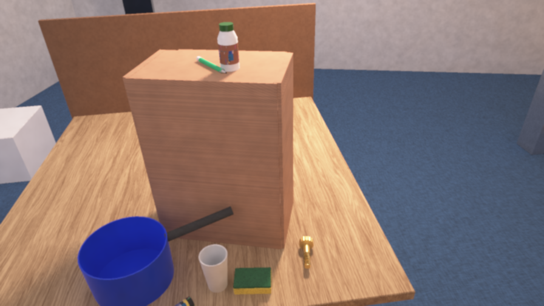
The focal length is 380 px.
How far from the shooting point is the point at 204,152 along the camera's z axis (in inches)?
34.97

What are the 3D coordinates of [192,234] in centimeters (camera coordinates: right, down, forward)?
(-21.8, 22.5, 104.7)

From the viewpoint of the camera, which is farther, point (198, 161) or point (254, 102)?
point (198, 161)

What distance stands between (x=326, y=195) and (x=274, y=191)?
1.099ft

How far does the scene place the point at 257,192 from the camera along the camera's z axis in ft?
3.041

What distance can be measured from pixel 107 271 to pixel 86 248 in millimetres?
98

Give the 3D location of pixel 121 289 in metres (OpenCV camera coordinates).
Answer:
(-0.327, 0.298, 0.829)

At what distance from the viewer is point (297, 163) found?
136.0 centimetres

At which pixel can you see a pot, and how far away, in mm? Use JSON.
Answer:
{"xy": [130, 255], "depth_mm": 1010}

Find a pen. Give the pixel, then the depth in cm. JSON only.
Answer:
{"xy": [210, 65], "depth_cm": 84.6}

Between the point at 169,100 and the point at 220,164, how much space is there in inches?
7.40

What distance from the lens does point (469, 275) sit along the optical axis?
70.24 inches

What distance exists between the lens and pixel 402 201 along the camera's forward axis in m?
2.247

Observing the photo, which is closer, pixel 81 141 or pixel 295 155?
pixel 295 155

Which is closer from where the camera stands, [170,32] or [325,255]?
[325,255]

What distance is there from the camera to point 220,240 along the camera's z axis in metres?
1.039

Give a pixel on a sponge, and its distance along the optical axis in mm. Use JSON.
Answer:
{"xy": [252, 280], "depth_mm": 900}

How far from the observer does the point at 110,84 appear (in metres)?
1.685

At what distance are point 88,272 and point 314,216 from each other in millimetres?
610

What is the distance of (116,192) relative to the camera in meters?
1.250

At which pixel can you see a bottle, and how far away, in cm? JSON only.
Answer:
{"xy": [228, 47], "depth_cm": 80.4}
